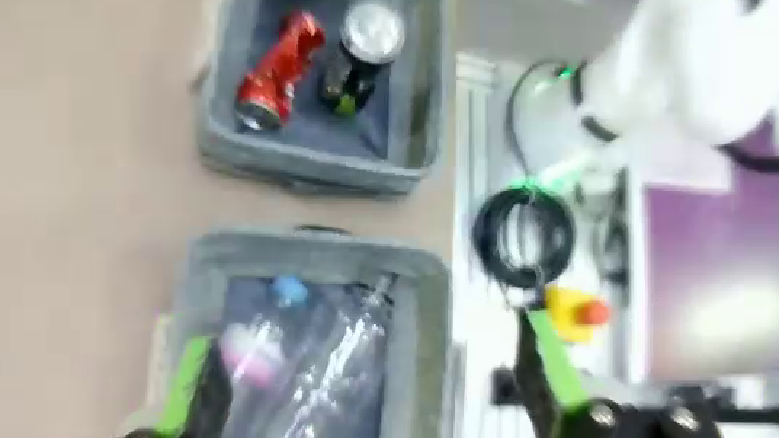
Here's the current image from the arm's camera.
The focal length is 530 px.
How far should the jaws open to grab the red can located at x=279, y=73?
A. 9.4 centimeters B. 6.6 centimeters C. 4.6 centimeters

C. 4.6 centimeters

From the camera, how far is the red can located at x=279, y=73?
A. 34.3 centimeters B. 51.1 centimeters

B. 51.1 centimeters

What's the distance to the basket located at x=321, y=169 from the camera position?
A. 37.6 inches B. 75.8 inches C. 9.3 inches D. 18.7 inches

D. 18.7 inches

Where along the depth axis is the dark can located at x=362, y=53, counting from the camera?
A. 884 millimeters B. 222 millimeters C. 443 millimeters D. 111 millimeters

C. 443 millimeters

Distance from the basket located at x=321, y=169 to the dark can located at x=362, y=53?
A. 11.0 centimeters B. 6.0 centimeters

A. 11.0 centimeters

